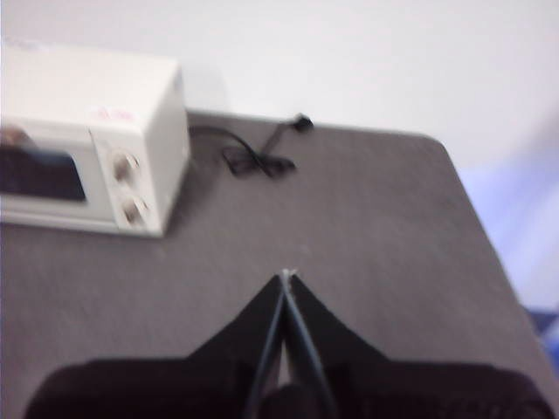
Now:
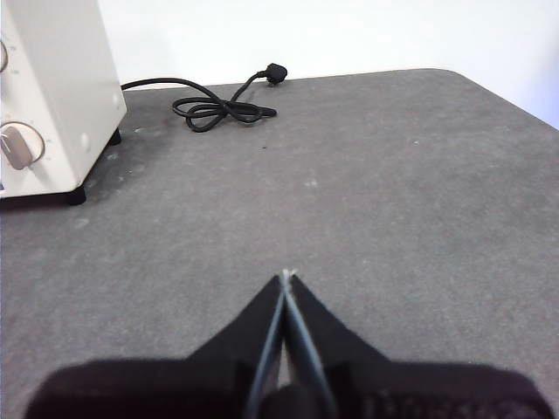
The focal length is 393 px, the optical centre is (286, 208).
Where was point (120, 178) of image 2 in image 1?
[182, 214]
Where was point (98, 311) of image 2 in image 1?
[171, 318]
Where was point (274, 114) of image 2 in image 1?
[293, 167]
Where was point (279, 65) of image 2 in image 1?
[305, 118]
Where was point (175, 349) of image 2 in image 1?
hidden
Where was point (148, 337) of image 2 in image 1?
[197, 340]
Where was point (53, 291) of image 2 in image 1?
[147, 299]
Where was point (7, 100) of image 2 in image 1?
[134, 187]
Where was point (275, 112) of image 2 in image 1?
[295, 166]
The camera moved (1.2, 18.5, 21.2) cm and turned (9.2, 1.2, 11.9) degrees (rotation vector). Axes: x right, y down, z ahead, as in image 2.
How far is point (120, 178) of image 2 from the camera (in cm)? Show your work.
Match in image 1: (182, 214)
Lens distortion: small
Without the rotation = (182, 214) rotated by (-9.2, -1.2, -11.9) degrees = (181, 301)
Parallax in y = 301 - 178 = 123 px
Pixels from centre = 301 - 208 = 93 px
Depth = (focal length · move down - pixels from centre · move ahead) / parallax = (393 · 18.5 - 93 · 21.2) / 123 = (7270.5 - 1971.6) / 123 = 5298.9 / 123 = 43.1 cm
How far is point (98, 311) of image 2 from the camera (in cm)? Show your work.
Match in image 1: (171, 318)
Lens distortion: small
Without the rotation = (171, 318) rotated by (-9.2, -1.2, -11.9) degrees = (188, 415)
Parallax in y = 415 - 311 = 104 px
Pixels from centre = 415 - 208 = 207 px
Depth = (focal length · move down - pixels from centre · move ahead) / parallax = (393 · 18.5 - 207 · 21.2) / 104 = (7270.5 - 4388.4) / 104 = 2882.1 / 104 = 27.7 cm
